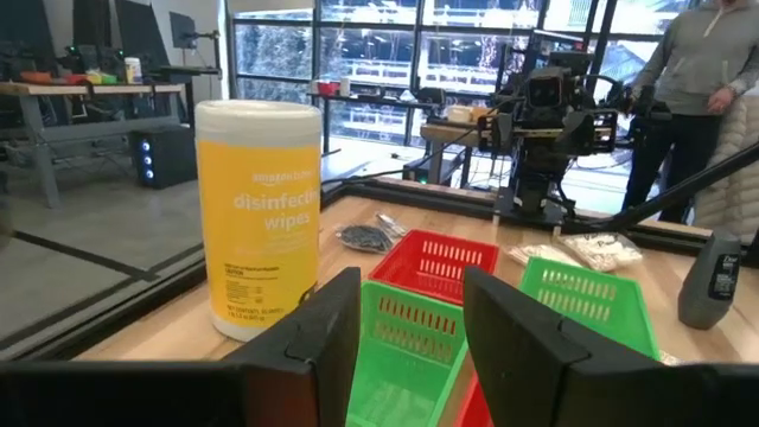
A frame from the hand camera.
Q1. If the gripper has to get away from the green basket seen at (597, 297), which way should it move vertically in the image, down or up?
A1. Up.

Q2. For the red basket seen at (422, 266) to end up at the green basket seen at (597, 297), does it shift right or left?
A2. Right.

Q3. After a forward step of 30cm, would the gripper's fingertips sit short of the red basket seen at (422, 266)?
A3. Yes.

